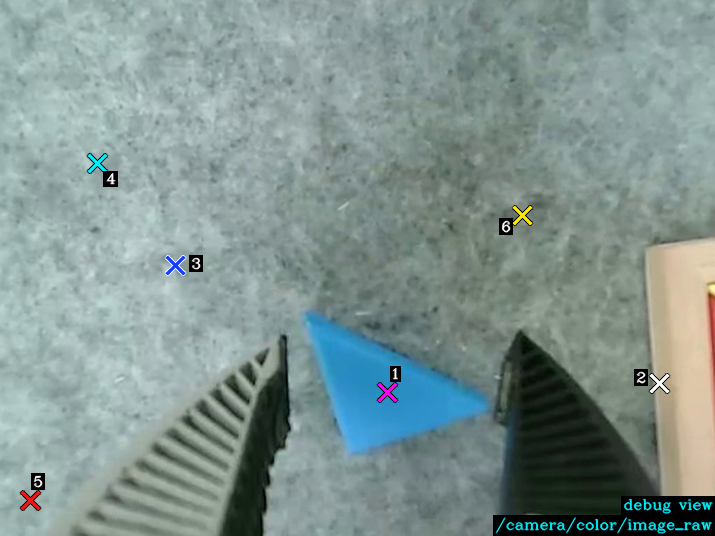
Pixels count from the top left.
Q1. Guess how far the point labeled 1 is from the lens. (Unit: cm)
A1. 13.6 centimetres

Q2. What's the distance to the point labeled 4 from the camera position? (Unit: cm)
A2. 13.6 centimetres

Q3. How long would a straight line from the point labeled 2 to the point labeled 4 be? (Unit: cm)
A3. 13.7 centimetres

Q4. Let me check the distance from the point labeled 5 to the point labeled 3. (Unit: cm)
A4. 6.2 centimetres

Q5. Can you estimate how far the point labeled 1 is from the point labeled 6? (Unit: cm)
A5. 5.1 centimetres

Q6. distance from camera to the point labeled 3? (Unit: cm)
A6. 13.9 centimetres

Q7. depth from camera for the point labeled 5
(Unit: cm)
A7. 13.9 centimetres

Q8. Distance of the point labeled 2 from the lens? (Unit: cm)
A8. 14.9 centimetres

